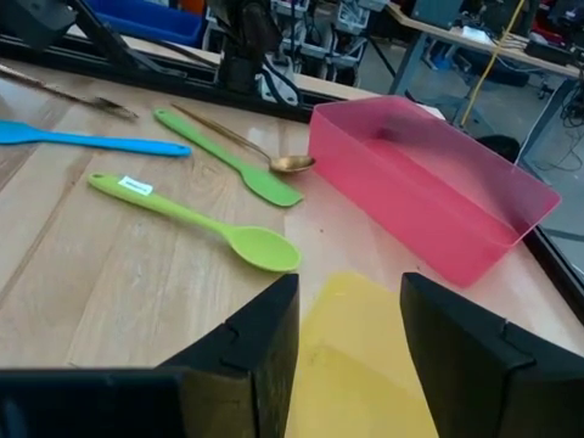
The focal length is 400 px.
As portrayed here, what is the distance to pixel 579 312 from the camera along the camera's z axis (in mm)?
385

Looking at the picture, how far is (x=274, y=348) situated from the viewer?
70 mm

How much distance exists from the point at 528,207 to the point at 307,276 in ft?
1.001

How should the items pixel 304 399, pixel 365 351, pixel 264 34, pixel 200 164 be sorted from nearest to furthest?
pixel 304 399, pixel 365 351, pixel 200 164, pixel 264 34

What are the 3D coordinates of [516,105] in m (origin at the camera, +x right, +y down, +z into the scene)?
(2.122, -1.075, 3.601)

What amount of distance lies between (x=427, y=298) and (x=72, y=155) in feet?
1.279

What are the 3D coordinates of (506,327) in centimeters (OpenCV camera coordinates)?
(3.9, 2.0, 6.9)

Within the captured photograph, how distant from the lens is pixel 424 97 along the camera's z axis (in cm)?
310.4

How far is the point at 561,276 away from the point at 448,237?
0.165 m

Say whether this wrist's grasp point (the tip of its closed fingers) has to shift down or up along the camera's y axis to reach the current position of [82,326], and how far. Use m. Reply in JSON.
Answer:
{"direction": "down", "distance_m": 0.050}

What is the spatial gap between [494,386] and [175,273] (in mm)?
276

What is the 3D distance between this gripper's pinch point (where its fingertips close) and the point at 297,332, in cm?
2.1

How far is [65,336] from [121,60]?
1.214 feet

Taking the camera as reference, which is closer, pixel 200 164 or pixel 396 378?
pixel 396 378

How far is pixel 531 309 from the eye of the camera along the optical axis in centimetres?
37.8

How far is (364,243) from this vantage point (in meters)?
0.391

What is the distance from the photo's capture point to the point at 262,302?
84 mm

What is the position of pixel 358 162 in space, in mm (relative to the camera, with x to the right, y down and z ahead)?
(70, -60, 414)

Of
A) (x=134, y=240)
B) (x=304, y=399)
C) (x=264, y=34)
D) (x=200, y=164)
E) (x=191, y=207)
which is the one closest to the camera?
(x=304, y=399)

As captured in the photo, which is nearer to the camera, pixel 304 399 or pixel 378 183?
pixel 304 399

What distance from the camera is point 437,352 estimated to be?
80 millimetres

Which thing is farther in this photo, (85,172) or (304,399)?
(85,172)

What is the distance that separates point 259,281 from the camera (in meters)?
0.321

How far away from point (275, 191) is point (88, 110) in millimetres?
232

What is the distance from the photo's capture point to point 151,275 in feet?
0.989

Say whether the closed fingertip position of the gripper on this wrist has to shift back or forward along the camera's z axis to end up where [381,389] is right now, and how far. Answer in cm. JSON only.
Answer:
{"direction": "forward", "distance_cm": 16.3}

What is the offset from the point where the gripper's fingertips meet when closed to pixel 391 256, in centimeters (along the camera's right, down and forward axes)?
(8.3, 1.8, 28.0)
